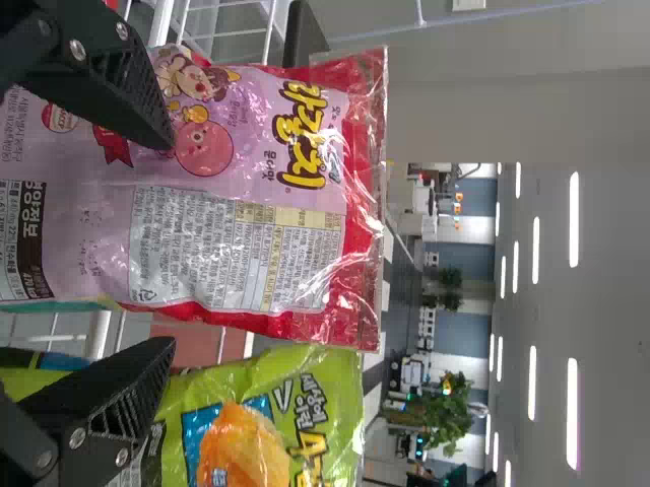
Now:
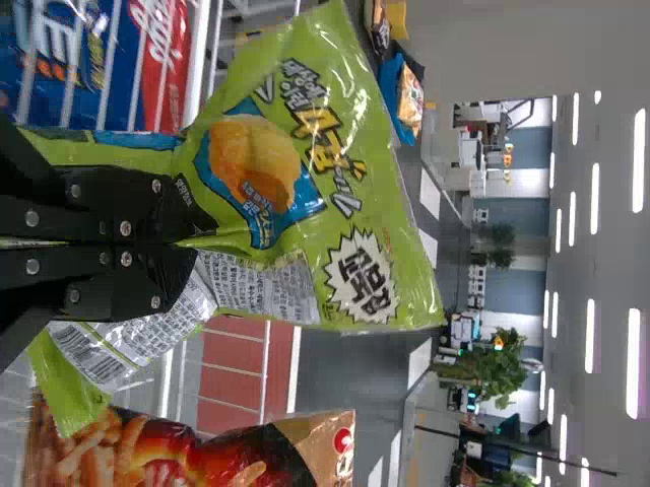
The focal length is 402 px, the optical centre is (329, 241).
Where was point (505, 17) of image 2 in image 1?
[461, 91]
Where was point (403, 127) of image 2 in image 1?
hidden
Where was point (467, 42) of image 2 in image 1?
[425, 108]
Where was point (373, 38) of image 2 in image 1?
hidden
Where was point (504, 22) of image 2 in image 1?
[459, 95]
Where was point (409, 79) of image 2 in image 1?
hidden
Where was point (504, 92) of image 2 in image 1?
[458, 156]
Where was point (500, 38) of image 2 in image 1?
[455, 108]
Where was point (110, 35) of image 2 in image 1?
hidden
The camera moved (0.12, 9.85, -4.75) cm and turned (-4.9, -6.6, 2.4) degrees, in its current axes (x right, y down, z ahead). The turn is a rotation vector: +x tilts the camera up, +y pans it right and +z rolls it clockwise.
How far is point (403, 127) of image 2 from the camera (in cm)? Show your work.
Match in image 1: hidden, so can't triangulate
Depth: about 145.7 cm
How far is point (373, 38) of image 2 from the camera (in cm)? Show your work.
Match in image 1: hidden, so can't triangulate
Depth: about 130.8 cm
